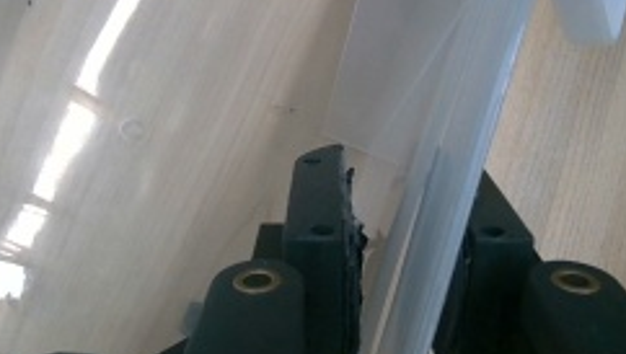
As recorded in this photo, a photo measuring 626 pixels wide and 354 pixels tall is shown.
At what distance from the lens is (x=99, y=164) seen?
169mm

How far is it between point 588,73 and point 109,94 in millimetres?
156

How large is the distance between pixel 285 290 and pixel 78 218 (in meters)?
0.112

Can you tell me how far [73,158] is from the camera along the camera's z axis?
16.9 cm

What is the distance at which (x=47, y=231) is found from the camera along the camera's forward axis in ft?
0.537

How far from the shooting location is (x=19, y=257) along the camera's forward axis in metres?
0.162

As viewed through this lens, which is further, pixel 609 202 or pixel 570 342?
pixel 609 202

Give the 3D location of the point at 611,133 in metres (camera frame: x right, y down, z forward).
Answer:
(0.100, -0.015, 0.183)

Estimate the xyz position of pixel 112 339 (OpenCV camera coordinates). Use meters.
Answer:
(-0.056, 0.046, 0.157)

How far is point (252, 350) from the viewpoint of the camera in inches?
2.47

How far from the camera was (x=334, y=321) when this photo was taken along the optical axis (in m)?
0.081

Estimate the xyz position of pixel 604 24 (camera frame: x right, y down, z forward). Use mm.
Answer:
(65, -34, 123)

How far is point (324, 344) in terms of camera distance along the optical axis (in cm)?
8.1

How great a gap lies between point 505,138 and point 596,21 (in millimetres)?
61

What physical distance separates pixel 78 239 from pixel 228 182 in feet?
0.149

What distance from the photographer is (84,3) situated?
7.13 inches

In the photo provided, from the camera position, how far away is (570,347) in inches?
2.38

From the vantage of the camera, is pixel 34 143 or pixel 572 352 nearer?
pixel 572 352

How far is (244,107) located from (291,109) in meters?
0.014

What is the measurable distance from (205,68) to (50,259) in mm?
72

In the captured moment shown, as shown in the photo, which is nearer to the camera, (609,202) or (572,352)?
(572,352)
